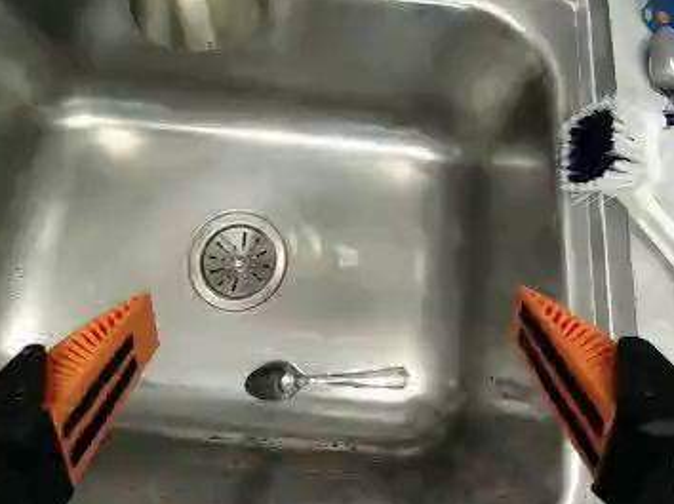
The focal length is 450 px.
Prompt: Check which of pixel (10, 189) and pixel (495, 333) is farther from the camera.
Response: It's pixel (10, 189).

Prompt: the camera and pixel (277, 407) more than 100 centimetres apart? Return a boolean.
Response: false

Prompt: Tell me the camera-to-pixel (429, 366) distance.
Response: 49.9 centimetres.

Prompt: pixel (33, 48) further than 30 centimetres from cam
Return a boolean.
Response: true

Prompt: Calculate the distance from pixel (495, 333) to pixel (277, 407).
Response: They're about 23.4 centimetres apart.

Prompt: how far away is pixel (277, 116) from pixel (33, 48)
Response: Somewhere around 25.6 centimetres.

